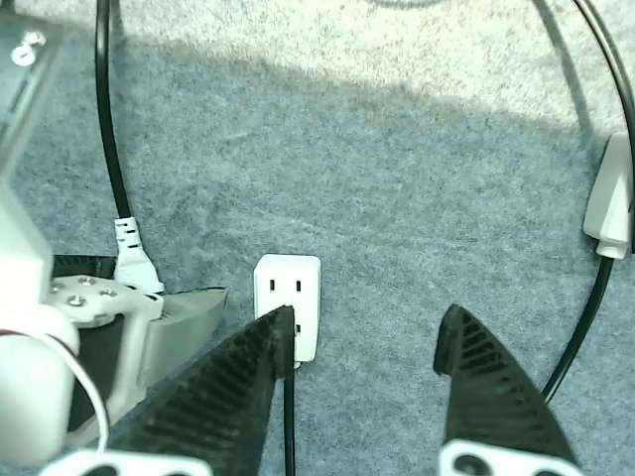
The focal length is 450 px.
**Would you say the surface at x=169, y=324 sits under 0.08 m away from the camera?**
Nope

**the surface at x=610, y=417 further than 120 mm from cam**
Yep

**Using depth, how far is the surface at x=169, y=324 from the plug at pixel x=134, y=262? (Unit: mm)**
73 mm

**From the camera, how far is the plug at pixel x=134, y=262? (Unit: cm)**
22.0 cm

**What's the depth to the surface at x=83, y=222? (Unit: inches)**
8.8 in

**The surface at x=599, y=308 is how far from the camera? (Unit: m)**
0.225 m

